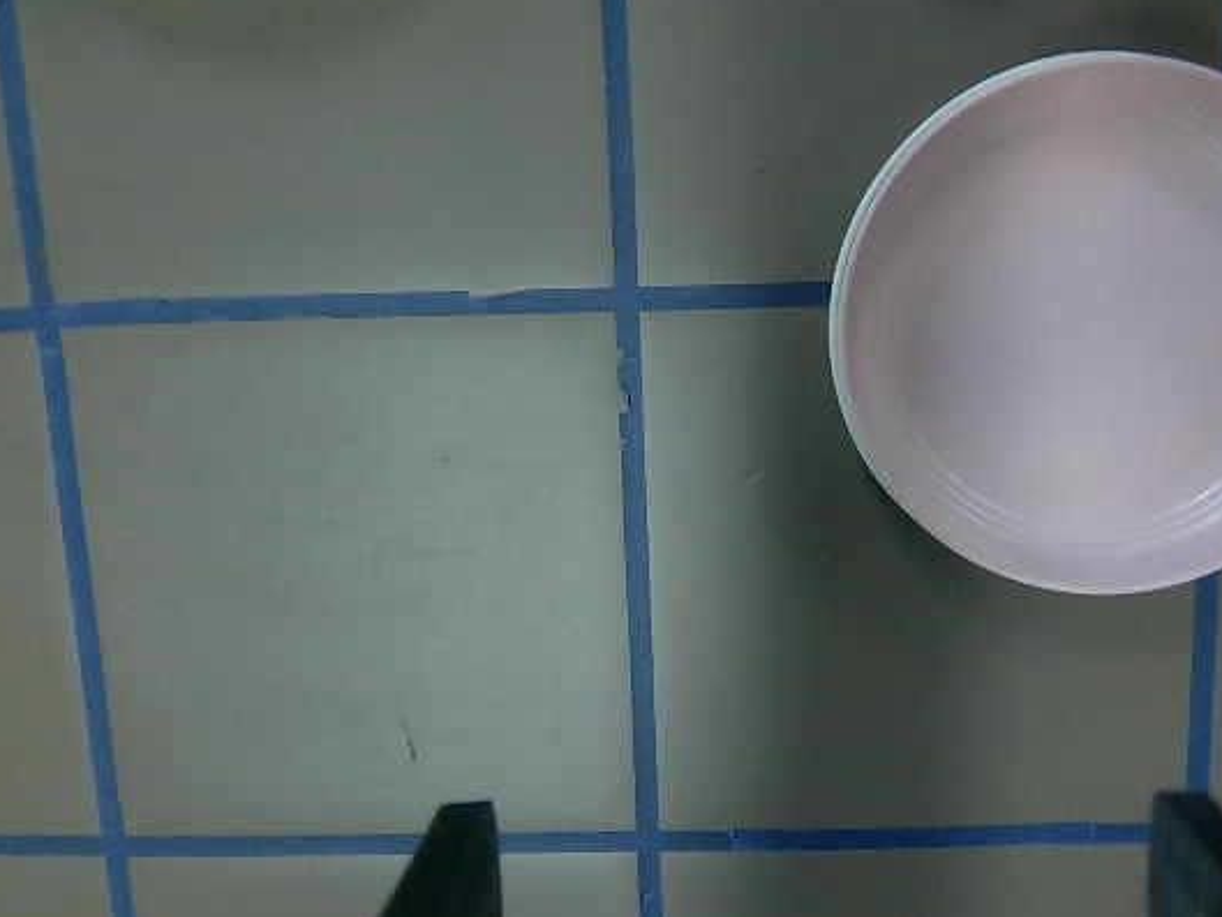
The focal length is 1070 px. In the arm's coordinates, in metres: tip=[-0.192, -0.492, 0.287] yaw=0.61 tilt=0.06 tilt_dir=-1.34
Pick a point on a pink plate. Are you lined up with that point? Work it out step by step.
Pink plate: pixel (1109, 287)
Going straight down, the gripper lands at: (778, 462)
Gap right in the image ≈ 0.134 m
Gap up in the image ≈ 0.073 m
Image right, in the arm's axes = (cos(yaw), sin(yaw)) = (cos(0.61), sin(0.61)) = (0.820, 0.573)
Image up, in the arm's axes = (-sin(yaw), cos(yaw)) = (-0.573, 0.820)
Move = gap right × image right + gap up × image up = 0.134 × (0.820, 0.573) + 0.073 × (-0.573, 0.820) = (0.068, 0.137) m
Target = tip + move = (-0.192, -0.492) + (0.068, 0.137) = (-0.124, -0.355) m
Length of the move = √(0.068² + 0.137²) = 0.153 m
Lined up (within 0.02 m)? 0.153 ≥ 0.02, so no
